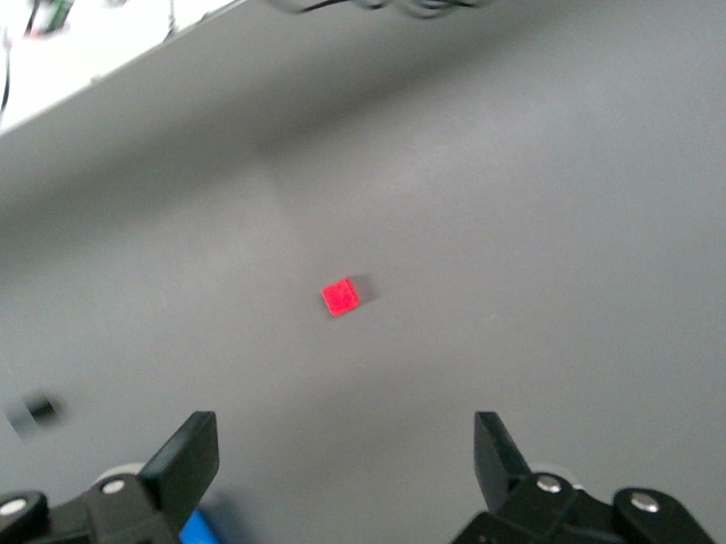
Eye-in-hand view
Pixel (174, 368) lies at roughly 63 cm from the camera.
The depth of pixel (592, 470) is 60 cm.
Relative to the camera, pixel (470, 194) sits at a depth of 58 cm.
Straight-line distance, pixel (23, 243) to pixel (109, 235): 13 cm.
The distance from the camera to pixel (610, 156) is 56 cm.
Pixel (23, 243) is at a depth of 62 cm.
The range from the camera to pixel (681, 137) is 55 cm.
